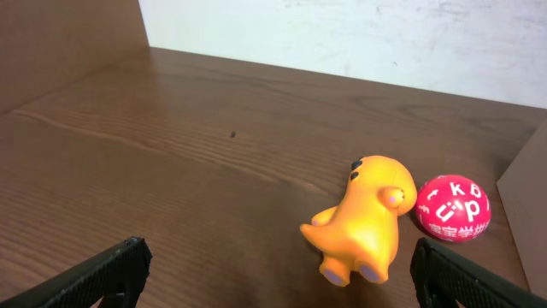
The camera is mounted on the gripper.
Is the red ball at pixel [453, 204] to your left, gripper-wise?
nope
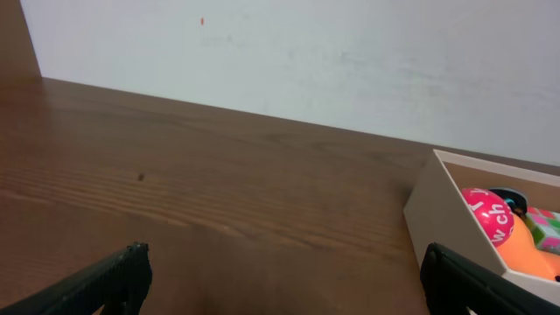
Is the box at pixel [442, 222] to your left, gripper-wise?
nope
